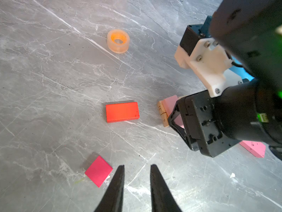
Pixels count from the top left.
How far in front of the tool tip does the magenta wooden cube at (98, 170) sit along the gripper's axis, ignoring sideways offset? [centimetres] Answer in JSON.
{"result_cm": 5.9}

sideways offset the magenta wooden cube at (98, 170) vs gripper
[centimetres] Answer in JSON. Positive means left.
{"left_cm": 5.9}

